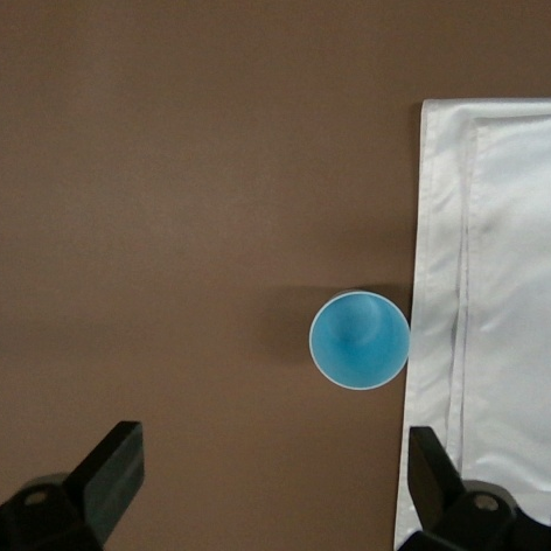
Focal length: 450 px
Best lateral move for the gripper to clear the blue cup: left.
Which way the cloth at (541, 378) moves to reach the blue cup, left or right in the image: left.
